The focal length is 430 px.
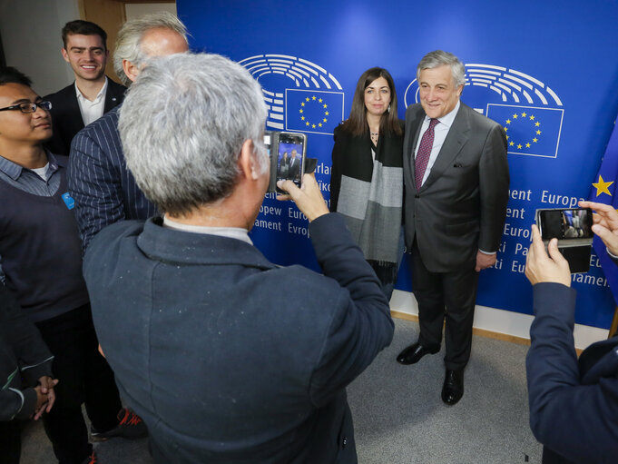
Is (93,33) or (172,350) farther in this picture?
(93,33)

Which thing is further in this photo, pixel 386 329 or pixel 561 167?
pixel 561 167

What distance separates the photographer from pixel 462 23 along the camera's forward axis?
2.64m

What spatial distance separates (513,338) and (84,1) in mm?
4574

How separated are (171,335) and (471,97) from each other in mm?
2561

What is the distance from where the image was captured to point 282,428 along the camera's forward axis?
2.58ft

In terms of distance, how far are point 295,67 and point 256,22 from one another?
1.52ft

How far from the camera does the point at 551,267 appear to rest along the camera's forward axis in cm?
113

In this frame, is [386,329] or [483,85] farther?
[483,85]

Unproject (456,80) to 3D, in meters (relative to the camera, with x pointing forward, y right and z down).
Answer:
(2.33, 0.79, -0.82)

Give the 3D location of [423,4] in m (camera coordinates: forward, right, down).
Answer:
(2.71, 0.72, -1.43)

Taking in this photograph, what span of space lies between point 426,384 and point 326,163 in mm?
1714

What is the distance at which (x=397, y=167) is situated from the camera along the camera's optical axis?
2677 mm

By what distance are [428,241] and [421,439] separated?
1068 mm

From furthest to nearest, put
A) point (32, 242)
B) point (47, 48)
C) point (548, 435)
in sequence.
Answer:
point (47, 48), point (32, 242), point (548, 435)

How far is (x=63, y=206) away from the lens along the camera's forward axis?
173 centimetres

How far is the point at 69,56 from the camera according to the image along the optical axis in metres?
2.73

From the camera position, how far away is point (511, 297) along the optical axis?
9.95 ft

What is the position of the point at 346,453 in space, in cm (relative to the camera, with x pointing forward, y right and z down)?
(112, 10, 58)

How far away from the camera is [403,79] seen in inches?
113

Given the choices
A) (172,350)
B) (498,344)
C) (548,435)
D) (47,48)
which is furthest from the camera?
(47,48)

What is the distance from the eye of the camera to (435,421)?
2.41 m

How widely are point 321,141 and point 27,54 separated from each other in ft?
10.9
